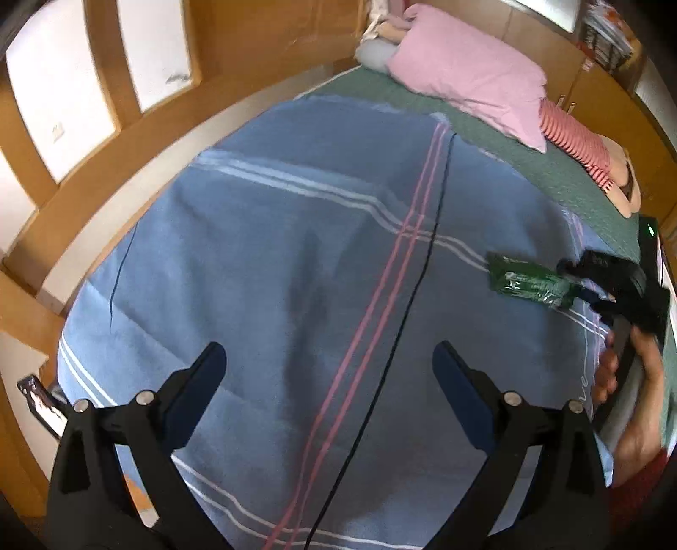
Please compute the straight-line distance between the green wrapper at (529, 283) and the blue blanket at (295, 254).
Straight line: 0.263 m.
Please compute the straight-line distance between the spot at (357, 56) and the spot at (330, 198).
Straight line: 0.677 m.
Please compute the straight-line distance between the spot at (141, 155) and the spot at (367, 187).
Straight line: 0.309 m.
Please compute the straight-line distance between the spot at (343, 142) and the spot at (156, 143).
Straight line: 0.274 m.
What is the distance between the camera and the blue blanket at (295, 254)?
0.240 m, roughly.
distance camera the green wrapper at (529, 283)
Estimated at 0.233 m.
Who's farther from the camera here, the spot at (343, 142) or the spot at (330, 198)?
It's the spot at (343, 142).
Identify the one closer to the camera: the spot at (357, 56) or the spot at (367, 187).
That's the spot at (367, 187).
